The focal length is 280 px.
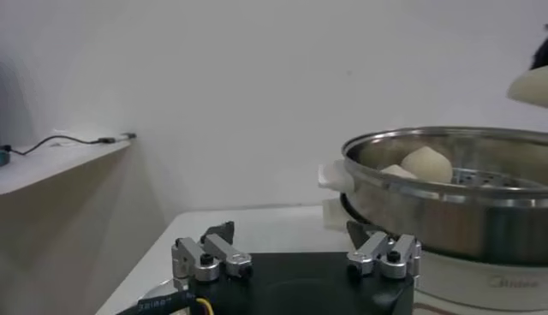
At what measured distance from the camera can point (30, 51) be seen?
670 millimetres

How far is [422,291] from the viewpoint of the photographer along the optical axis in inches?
11.78

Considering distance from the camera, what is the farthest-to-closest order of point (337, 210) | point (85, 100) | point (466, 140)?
point (85, 100), point (466, 140), point (337, 210)

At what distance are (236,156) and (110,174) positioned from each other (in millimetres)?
339

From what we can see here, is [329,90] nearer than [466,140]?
No

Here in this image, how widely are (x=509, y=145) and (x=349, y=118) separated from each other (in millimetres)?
316

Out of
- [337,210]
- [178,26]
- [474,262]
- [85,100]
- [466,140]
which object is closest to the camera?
[474,262]

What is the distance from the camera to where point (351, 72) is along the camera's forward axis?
0.641 m

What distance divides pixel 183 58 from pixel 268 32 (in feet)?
0.678

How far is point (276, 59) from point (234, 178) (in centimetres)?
30.9

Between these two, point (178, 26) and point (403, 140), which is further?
point (178, 26)

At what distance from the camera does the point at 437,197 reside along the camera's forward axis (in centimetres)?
25.6

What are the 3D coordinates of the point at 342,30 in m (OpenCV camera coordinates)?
(0.147, -0.287, 0.619)

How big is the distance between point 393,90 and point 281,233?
413mm

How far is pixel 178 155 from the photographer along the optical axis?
2.349ft

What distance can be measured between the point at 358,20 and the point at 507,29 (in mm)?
314

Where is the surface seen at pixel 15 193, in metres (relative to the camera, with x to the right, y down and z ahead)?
(-0.706, 0.089, 0.754)

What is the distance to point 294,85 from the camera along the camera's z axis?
657 millimetres

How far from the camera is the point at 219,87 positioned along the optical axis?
668 mm

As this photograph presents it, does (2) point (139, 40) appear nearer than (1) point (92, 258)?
Yes

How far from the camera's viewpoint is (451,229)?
25.8 cm

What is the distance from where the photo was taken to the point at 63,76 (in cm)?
68.0

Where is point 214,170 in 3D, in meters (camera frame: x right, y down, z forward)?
(-0.159, 0.027, 0.722)
